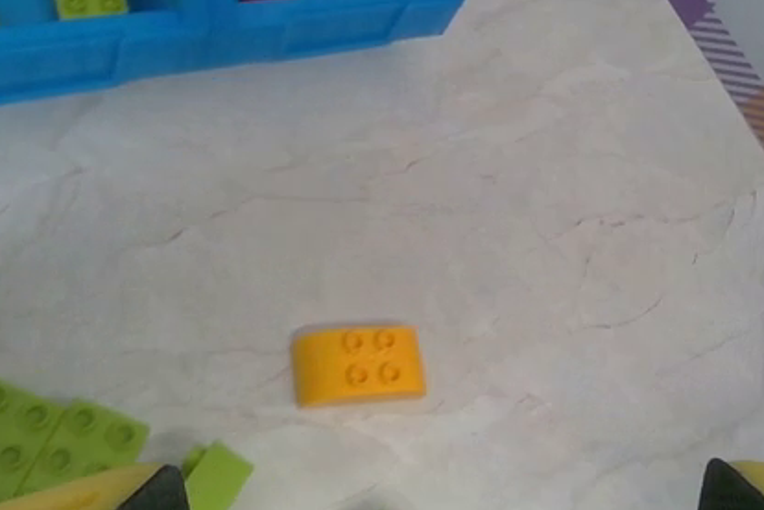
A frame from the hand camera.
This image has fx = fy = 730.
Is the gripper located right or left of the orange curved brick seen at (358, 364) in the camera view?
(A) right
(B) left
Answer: A
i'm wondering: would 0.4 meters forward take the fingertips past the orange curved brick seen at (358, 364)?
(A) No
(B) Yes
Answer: B
